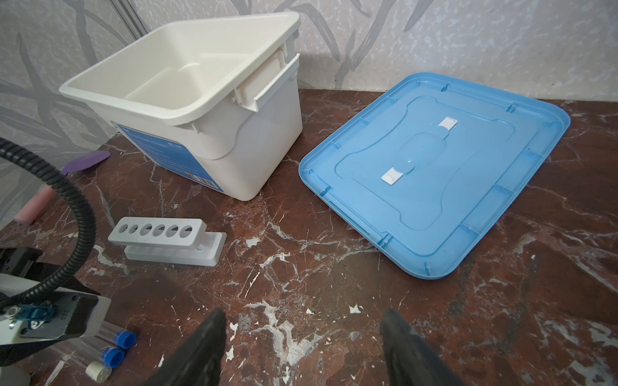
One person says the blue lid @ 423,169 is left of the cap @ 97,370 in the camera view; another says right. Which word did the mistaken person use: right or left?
Left
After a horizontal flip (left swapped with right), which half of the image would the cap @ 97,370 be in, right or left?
Right
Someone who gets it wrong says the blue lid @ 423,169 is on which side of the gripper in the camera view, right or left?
Left
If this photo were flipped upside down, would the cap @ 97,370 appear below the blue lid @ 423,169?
No
